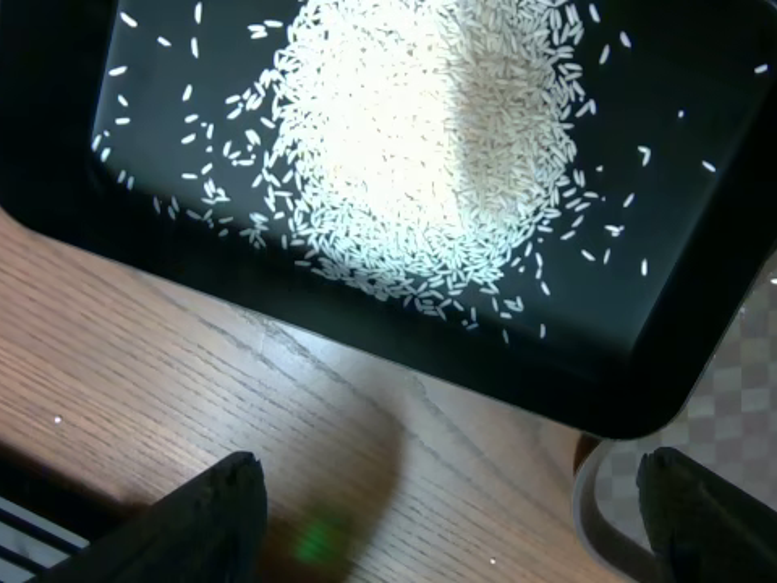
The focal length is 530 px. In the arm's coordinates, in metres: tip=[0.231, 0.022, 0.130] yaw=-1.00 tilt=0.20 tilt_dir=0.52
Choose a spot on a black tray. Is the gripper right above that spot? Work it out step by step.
Black tray: at (607, 374)
Spot straight below the gripper: (442, 290)
Offset right in the picture: about 0.076 m
Offset up in the picture: about -0.038 m
Picture right, in the arm's axes = (cos(yaw), sin(yaw)) = (cos(-1.00), sin(-1.00)) = (0.540, -0.841)
Picture up, in the arm's axes = (-sin(yaw), cos(yaw)) = (0.841, 0.540)
Move = offset right * picture right + offset up * picture up = 0.076 * (0.540, -0.841) + (-0.038) * (0.841, 0.540) = (0.009, -0.084) m
Goal = tip + move = (0.231, 0.022) + (0.009, -0.084) = (0.240, -0.062) m
Length of the move = sqrt(0.009^2 + (-0.084)^2) = 0.084 m
Lined up (within 0.02 m)? 0.084 >= 0.02, so no
